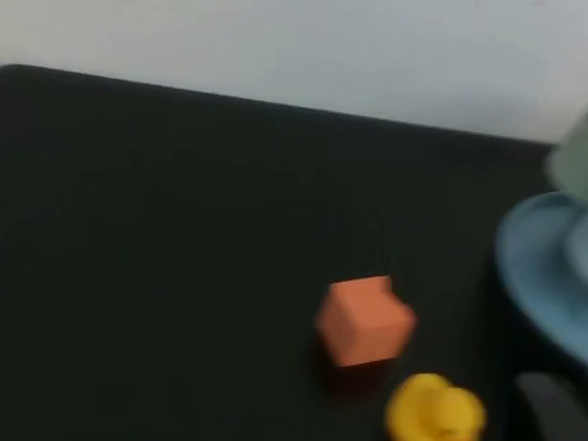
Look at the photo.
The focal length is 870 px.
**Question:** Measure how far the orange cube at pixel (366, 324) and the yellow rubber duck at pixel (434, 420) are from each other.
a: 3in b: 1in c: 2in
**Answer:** a

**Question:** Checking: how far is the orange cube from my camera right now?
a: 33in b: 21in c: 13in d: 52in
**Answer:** b

